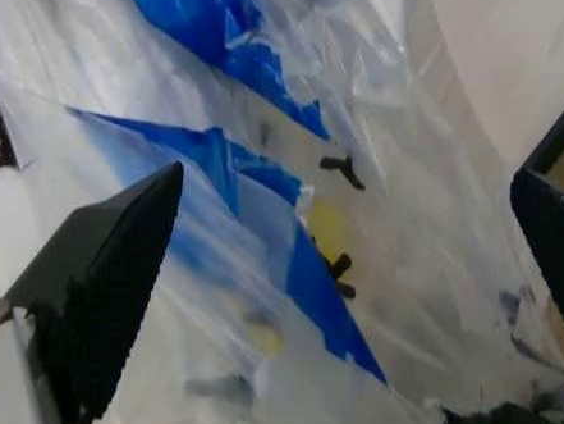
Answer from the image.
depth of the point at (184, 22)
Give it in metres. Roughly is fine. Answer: 0.20 metres
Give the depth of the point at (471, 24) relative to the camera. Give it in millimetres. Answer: 391 millimetres
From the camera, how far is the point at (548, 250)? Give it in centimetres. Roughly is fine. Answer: 10 centimetres
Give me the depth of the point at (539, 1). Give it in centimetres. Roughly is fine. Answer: 42 centimetres
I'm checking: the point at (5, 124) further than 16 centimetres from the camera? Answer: yes
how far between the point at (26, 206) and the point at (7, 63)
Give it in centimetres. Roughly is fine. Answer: 7 centimetres
